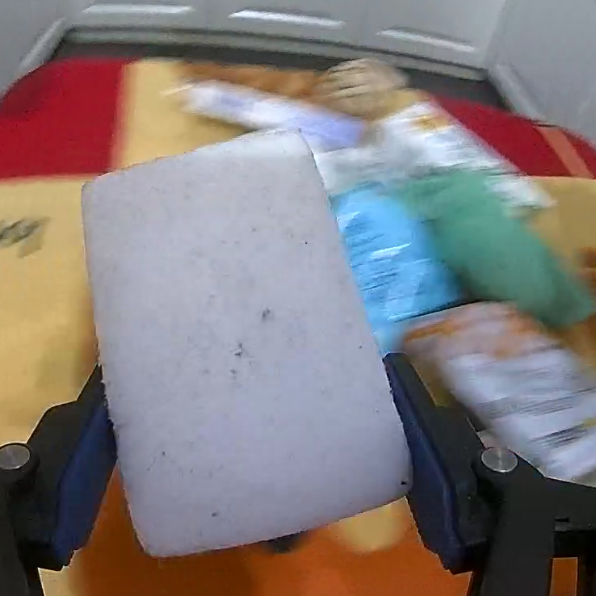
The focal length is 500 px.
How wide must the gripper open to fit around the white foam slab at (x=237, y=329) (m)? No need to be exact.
roughly 0.06 meters
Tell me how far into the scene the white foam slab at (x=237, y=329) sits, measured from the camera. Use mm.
roughly 103 millimeters
